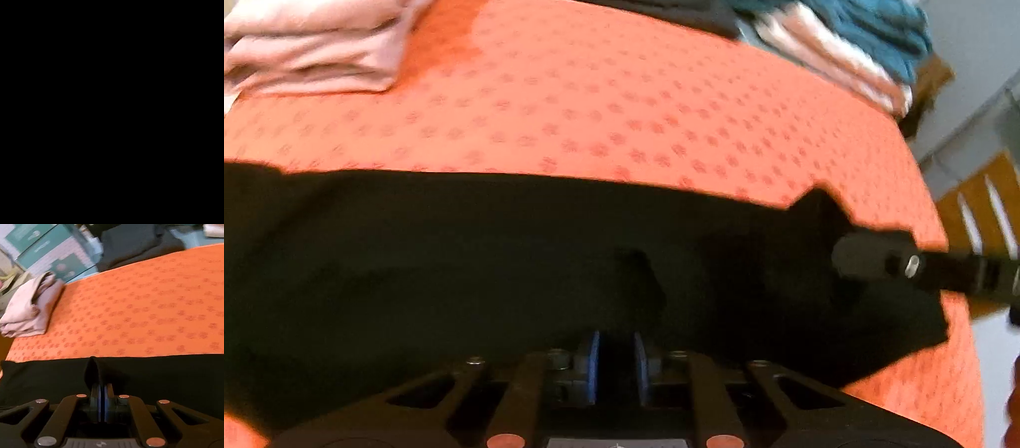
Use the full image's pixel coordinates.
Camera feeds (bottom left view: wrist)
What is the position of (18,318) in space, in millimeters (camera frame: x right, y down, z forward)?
(-226, -44, 407)

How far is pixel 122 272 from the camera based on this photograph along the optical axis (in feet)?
1.260

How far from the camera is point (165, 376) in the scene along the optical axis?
8.29 inches

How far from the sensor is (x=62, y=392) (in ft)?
0.912

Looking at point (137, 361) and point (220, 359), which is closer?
point (220, 359)

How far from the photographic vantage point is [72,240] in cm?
40.4

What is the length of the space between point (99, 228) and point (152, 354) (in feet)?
1.361

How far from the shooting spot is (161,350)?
0.242 meters

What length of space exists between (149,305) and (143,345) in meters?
0.073

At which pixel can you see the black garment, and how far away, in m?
(206, 386), 0.180 m

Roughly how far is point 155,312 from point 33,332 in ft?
0.976

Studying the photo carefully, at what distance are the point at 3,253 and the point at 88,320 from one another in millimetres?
2882

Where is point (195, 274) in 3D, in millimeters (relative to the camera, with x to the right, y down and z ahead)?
(141, -103, 278)

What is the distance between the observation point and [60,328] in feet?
1.280

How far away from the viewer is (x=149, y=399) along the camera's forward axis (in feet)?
0.664

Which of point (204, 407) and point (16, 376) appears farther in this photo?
point (16, 376)

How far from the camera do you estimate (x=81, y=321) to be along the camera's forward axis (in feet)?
1.189

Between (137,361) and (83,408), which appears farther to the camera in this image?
(137,361)
